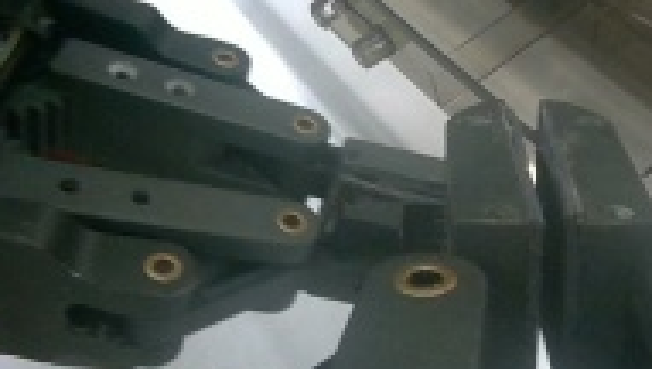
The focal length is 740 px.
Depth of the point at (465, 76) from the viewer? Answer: 191 millimetres
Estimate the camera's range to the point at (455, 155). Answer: 93 millimetres
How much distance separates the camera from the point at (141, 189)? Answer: 127 millimetres
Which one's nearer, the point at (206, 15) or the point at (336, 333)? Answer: the point at (336, 333)
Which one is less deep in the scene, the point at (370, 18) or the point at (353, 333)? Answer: the point at (353, 333)
